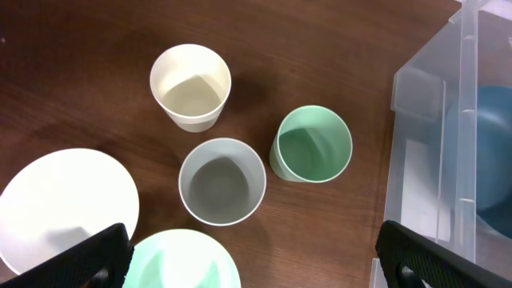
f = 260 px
Q: in the gripper frame, how should the end effector translate to align with the mint bowl at (182, 260)? Answer: 3.2 inches left; 6.4 inches down.
Would you say the cream cup at (190, 86) is left or right of the gripper? Answer: Left.
am i left of the grey cup at (222, 181)
Yes or no? Answer: No.
If we only count the gripper's forward direction, how far is the green cup at (312, 145) from the fingertips? Answer: 8.7 inches.
Should the jaws be shifted right to match up with the green cup at (312, 145)? Yes or no? Answer: Yes.
Relative to the gripper, how far over to the left or right is the white bowl at (64, 211)? Answer: 8.0 inches left.
Is the gripper going to be short of the grey cup at (222, 181) even after moving 4 inches in the direction it points? Yes or no? Answer: Yes.
